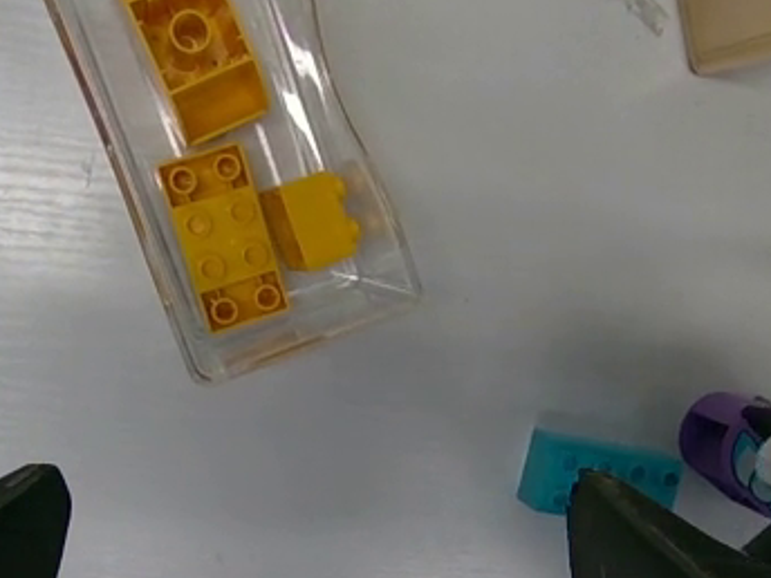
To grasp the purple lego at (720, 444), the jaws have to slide right.
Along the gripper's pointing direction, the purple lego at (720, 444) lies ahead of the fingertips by 0.136 meters.
